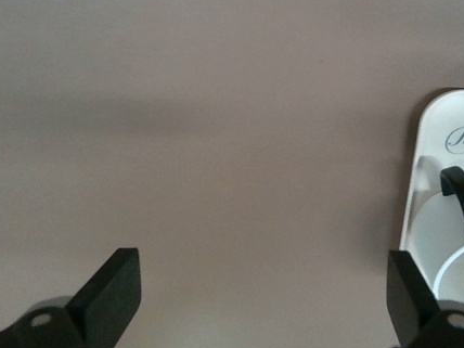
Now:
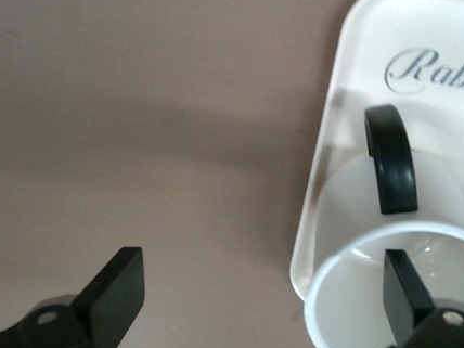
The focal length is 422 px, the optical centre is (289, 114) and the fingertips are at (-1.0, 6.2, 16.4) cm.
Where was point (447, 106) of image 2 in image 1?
out of view
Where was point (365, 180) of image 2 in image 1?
[450, 213]
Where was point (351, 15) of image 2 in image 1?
[424, 116]
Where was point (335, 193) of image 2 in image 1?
[427, 222]
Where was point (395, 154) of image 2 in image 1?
out of view
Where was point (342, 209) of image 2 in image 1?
[438, 233]
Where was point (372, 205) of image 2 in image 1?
[460, 229]
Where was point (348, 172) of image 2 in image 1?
[431, 207]
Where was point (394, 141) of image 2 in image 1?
out of view
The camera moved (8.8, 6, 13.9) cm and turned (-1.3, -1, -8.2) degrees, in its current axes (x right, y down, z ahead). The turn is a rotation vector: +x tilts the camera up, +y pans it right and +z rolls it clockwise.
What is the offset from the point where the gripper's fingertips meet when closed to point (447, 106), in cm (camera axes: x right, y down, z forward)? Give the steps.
Match in image 1: out of view, so can't triangulate
Depth by eye ≈ 23.6 cm
Right of the camera = (x − centre x) × depth ÷ focal length = (447 − 289) × 23.6 ÷ 422 = 8.8 cm
Down from the camera = (y − centre y) × depth ÷ focal length = (106 − 114) × 23.6 ÷ 422 = -0.4 cm
From the fingertips = (right, down, depth) − fingertips = (8.8, -0.4, 23.6) − (-1.0, 6.2, 16.4) = (9.8, -6.6, 7.2) cm
Between the fingers? no
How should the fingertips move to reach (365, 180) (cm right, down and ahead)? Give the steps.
Match in image 1: (450, 213)
Lens distortion: small
Corrected for the turn = (450, 213) rotated by (1.3, 1, 8.2) degrees = (442, 226)
Shift in x = 442 − 365 = 77 px
Pixels from centre = 442 − 289 = 153 px
Depth = (focal length × move right − pixels from centre × move ahead) ÷ shift = (422 × 8.8 − 153 × 13.9) ÷ 77 = (3713.6 − 2126.7) ÷ 77 = 1586.9 ÷ 77 = 20.6 cm
Right of the camera = (x − centre x) × depth ÷ focal length = (365 − 289) × 20.6 ÷ 422 = 3.7 cm
Down from the camera = (y − centre y) × depth ÷ focal length = (180 − 114) × 20.6 ÷ 422 = 3.2 cm
From the fingertips = (right, down, depth) − fingertips = (3.7, 3.2, 20.6) − (-1.0, 6.2, 16.4) = (4.7, -3.0, 4.2) cm
Between the fingers? no
